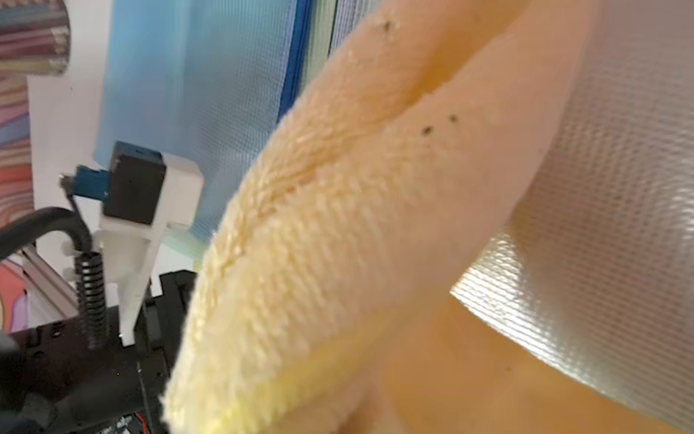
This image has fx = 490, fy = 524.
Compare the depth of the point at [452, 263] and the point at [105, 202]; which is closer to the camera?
point at [452, 263]
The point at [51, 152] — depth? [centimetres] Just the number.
54.6
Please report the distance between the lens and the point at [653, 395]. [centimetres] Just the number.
21.7
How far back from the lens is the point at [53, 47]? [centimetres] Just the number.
46.1
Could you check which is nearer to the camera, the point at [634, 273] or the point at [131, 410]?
point at [634, 273]
